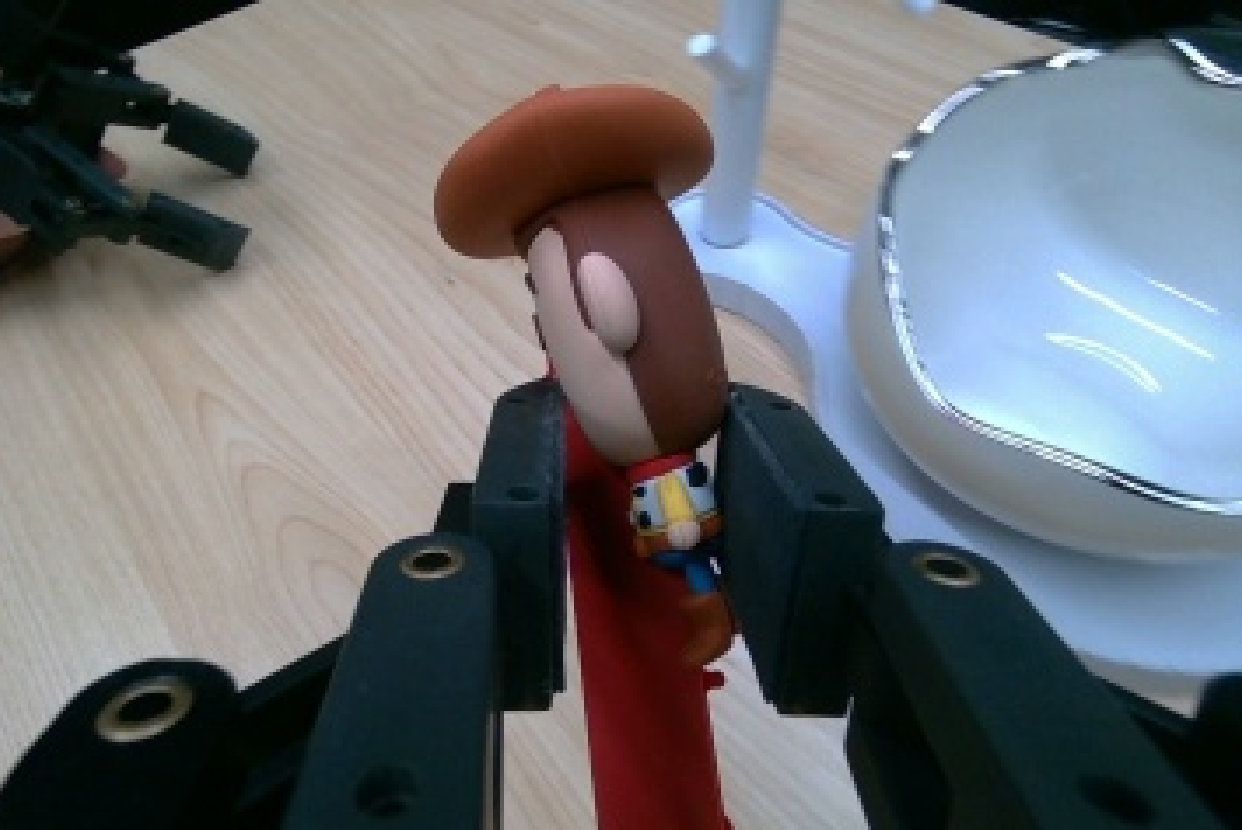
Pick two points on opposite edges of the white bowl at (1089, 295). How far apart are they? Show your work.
Physical span ≈ 12.8 cm
Edge pixels: (1086, 50), (1086, 551)
Span in the image = 551 − 50 = 501 px
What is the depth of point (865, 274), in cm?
19.6
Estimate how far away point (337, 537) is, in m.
0.248
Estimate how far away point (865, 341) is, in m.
0.199
